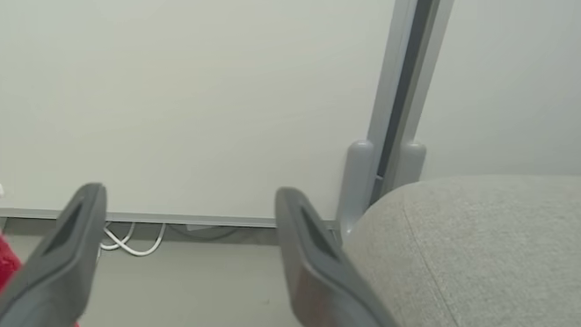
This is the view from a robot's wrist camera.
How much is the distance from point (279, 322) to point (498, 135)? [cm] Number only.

45.1

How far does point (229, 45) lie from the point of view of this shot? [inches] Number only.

24.7

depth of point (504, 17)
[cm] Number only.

65.8

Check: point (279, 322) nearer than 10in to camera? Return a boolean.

false

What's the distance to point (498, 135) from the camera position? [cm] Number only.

75.2

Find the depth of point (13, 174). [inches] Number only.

26.9

